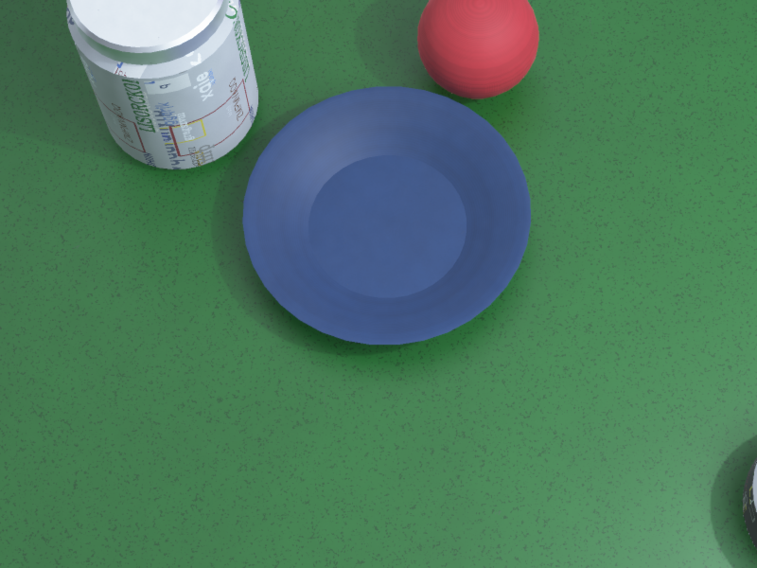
<question>In this picture, how far from the camera is the plate located at <386, 215>?</question>
<answer>32.3 in</answer>
<question>What is the depth value of the ball located at <478, 44>?</question>
<answer>31.4 in</answer>
<question>Camera distance of the surface at <219, 153>?</question>
<answer>32.7 in</answer>
<question>distance camera the surface at <174, 141></question>
<answer>31.7 in</answer>
<question>the depth at the surface at <191, 151>?</question>
<answer>32.2 in</answer>
<question>What's the distance from my viewpoint to the surface at <435, 207>?</question>
<answer>32.3 in</answer>
